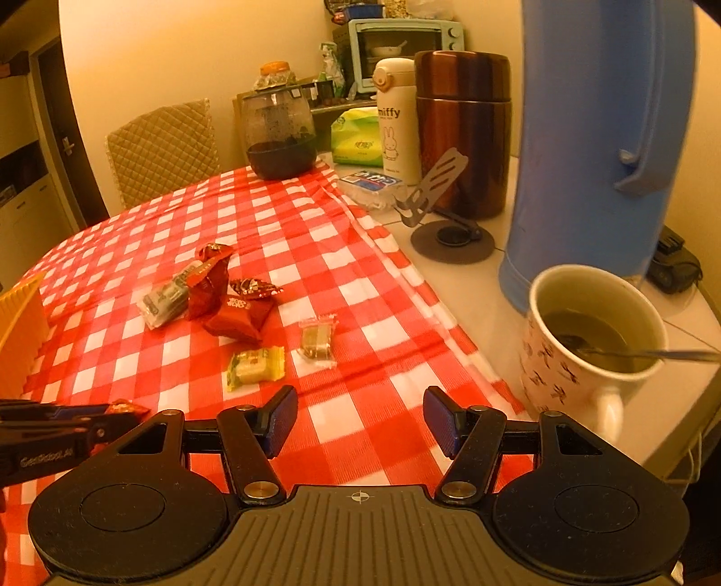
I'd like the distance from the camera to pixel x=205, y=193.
about 54.9 cm
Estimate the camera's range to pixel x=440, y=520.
about 4.9 cm
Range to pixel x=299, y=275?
about 31.9 cm
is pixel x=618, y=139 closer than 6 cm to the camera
no
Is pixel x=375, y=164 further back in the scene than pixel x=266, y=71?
no
